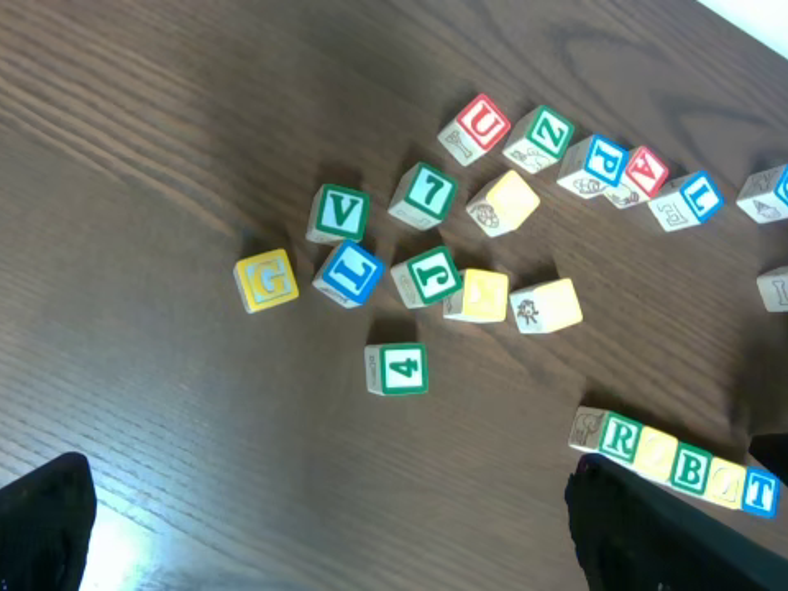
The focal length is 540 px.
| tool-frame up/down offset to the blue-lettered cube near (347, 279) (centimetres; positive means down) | 6 |
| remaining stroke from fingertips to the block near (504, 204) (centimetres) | 27 |
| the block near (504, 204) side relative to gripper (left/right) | right |
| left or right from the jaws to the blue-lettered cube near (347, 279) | right |
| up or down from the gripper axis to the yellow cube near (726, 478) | down |
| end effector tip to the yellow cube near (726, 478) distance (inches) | 16 |
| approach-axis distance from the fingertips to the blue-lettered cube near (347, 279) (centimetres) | 22 |
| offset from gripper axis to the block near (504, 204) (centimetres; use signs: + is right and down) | 12, 3 |
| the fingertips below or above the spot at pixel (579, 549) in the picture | above |
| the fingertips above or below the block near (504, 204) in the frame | below |
